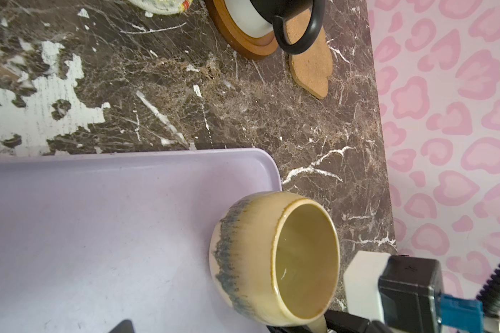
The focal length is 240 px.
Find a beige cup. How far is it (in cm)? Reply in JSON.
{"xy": [272, 249], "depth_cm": 16.2}
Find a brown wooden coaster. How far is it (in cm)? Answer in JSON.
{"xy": [253, 48], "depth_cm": 27.3}
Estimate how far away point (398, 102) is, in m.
0.583
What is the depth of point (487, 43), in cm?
46.5
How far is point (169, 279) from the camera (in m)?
0.198
